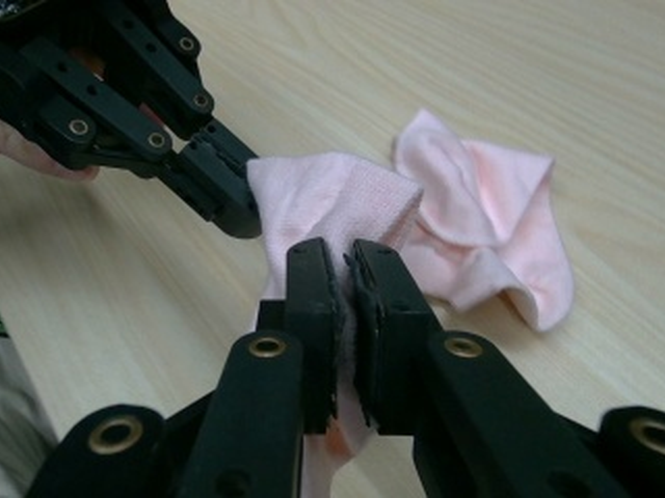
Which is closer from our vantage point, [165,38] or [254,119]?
[165,38]

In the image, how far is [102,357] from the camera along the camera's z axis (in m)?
0.20

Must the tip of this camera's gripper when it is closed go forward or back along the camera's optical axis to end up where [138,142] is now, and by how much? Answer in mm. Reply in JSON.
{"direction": "forward", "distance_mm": 25}

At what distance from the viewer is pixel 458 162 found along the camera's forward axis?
218 mm

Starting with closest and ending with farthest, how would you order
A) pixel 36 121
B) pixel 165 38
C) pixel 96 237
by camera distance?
pixel 36 121
pixel 165 38
pixel 96 237

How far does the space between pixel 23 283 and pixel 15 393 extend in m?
0.07

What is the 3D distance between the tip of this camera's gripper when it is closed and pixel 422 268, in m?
0.10

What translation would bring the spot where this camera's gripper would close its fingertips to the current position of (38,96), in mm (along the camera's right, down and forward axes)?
(-86, -51, 12)

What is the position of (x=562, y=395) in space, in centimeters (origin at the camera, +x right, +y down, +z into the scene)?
(9.1, 5.9, 18.7)

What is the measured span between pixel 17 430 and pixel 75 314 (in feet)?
0.28

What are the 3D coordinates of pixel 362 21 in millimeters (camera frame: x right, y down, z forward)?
(20, -156, 311)

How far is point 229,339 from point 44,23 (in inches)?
5.41

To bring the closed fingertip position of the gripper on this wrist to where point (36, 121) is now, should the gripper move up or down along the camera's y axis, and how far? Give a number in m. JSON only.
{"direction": "up", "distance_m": 0.045}

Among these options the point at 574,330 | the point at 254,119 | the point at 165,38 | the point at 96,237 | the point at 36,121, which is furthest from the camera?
the point at 254,119

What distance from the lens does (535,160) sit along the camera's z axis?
22.0cm

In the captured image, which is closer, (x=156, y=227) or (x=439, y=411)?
(x=439, y=411)

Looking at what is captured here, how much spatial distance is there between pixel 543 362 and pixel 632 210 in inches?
3.72

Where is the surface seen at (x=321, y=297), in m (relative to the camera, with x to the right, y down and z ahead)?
(-0.002, 0.008, 0.076)

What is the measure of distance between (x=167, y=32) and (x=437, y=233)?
13.6cm

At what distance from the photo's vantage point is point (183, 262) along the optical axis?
0.22 metres

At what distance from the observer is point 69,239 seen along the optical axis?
0.23 m

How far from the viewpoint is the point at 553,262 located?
20.9 cm

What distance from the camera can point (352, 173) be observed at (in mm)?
99

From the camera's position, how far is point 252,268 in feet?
0.72

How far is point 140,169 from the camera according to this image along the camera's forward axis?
0.15m

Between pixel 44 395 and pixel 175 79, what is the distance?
148 mm
